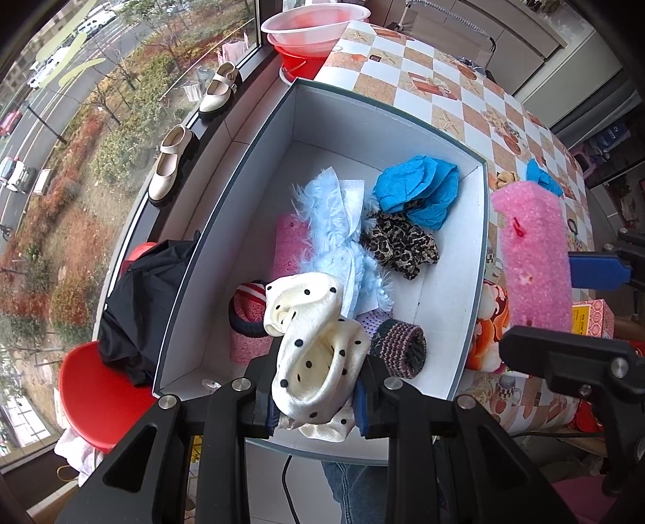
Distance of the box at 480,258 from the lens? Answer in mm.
approx. 171 millimeters
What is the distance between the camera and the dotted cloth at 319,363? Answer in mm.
approx. 74 millimeters
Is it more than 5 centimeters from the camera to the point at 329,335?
yes
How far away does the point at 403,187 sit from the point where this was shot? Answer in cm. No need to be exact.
approx. 21 centimeters
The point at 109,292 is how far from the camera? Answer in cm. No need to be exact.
approx. 55 centimeters
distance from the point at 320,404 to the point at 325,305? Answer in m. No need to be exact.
approx. 0.03 meters
